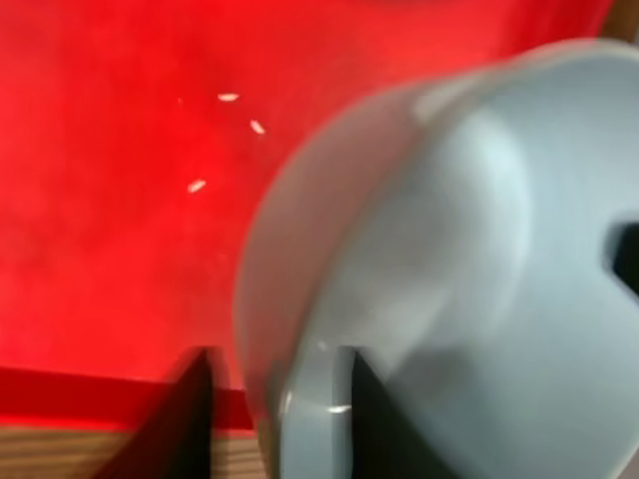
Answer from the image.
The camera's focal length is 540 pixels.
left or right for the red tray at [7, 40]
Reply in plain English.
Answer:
The answer is left.
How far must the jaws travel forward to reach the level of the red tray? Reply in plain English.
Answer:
Looks like 10.3 centimeters.
